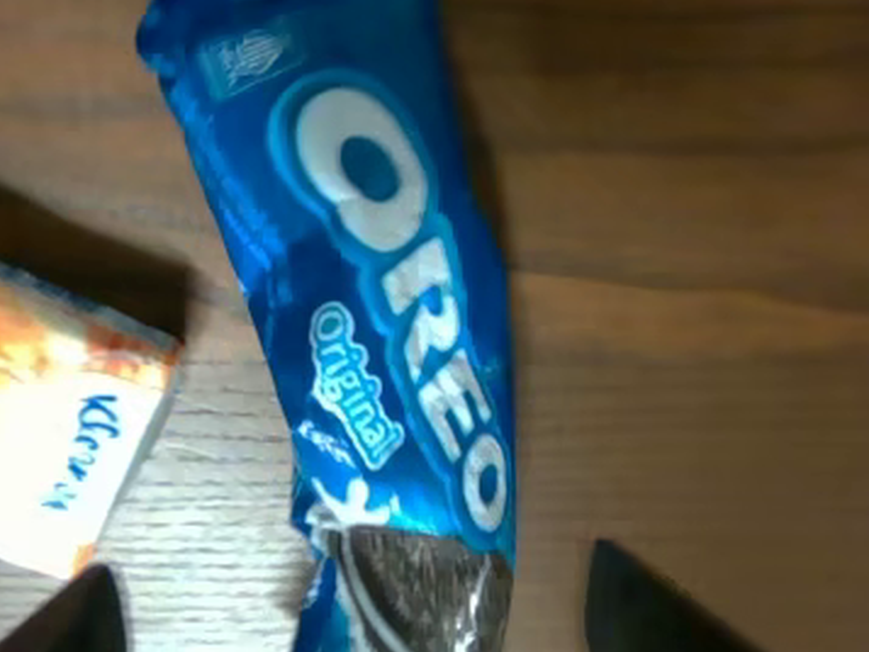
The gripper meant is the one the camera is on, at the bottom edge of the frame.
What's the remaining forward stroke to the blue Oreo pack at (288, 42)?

7.1 cm.

